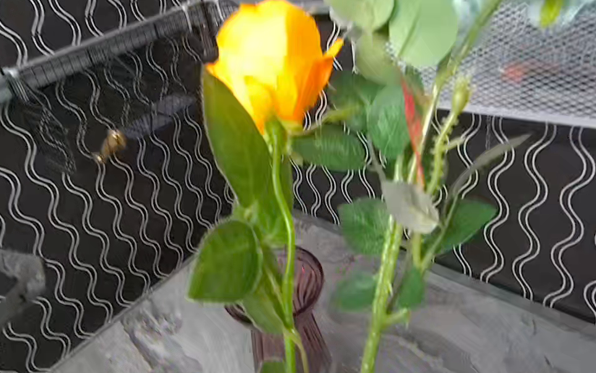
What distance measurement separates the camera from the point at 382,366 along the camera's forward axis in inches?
21.92

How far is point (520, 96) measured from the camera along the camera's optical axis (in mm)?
386

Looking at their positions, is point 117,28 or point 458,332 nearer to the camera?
point 458,332

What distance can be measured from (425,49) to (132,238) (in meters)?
0.706

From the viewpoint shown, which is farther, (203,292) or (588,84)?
(588,84)

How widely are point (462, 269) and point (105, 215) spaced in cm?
59.9

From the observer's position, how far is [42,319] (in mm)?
656

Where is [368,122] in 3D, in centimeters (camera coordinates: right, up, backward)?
(3.2, 2.8, -19.5)

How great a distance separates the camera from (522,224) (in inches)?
23.41

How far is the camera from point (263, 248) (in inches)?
7.27

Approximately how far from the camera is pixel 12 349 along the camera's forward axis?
629mm

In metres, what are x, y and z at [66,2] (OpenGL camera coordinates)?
(-0.342, 0.253, -0.572)

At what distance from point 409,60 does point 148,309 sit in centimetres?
65.6

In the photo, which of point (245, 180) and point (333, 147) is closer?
point (245, 180)

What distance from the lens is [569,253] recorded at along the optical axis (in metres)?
0.567

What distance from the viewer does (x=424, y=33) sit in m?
0.165

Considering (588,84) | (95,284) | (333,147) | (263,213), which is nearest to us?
(263,213)

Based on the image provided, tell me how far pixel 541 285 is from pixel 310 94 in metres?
0.556

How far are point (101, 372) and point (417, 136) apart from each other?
0.616m

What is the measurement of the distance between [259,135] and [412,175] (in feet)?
0.226

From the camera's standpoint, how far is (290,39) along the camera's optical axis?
0.187 metres

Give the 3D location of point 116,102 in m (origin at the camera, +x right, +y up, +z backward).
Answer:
(-0.306, 0.132, -0.668)

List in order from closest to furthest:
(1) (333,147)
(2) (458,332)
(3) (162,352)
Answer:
(1) (333,147), (2) (458,332), (3) (162,352)
